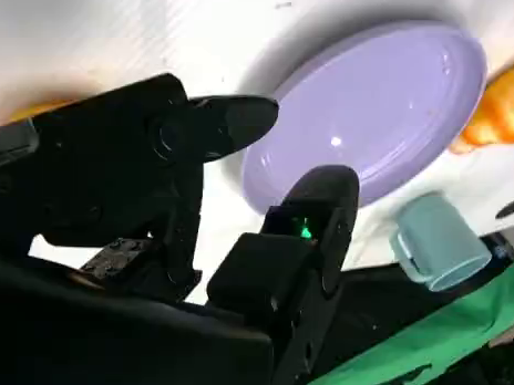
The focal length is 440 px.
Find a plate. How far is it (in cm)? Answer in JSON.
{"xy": [382, 102], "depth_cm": 32.7}
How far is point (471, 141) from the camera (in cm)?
37.8
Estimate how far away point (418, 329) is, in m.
1.00
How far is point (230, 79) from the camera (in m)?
0.26
